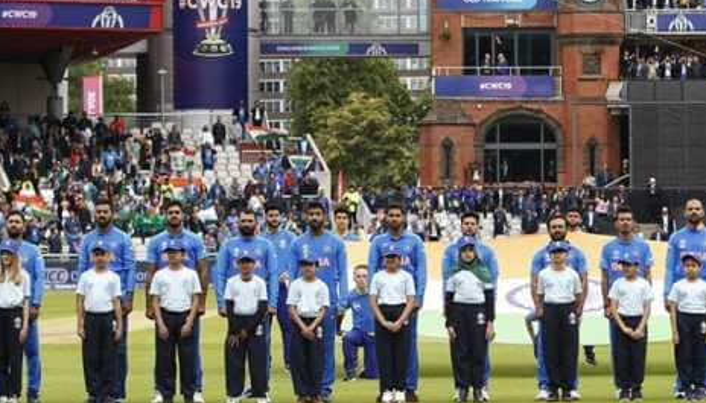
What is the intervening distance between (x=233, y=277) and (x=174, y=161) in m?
43.2

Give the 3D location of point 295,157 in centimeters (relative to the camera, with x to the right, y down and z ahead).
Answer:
(-158, -122, 6763)

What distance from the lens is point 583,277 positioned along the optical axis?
23075 mm

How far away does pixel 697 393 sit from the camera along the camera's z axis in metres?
22.8

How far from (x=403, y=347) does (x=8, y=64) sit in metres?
49.9

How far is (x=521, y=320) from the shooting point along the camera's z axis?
2937 cm

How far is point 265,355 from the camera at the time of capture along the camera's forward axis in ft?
74.5

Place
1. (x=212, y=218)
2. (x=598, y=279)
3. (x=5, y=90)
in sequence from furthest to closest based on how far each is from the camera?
(x=5, y=90) > (x=212, y=218) > (x=598, y=279)

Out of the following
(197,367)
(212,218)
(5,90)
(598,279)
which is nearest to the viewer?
(197,367)

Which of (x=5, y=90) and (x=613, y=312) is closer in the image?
(x=613, y=312)

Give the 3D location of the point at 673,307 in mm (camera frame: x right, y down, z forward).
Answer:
(3035, 1009, 23022)

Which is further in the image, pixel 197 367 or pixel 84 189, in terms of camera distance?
pixel 84 189

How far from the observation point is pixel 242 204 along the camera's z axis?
191 feet

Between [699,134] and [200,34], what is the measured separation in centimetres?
1673

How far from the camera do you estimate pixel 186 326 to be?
22.8 meters

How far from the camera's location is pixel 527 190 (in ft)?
244

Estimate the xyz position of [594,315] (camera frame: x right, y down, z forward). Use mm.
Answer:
(2870, 1358, 28931)

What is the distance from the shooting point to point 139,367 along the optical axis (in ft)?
103

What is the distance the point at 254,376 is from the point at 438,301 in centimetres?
742

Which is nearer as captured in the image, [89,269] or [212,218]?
[89,269]

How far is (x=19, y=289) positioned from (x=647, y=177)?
46.3m

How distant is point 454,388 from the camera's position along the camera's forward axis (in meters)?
25.5

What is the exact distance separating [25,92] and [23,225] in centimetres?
4915
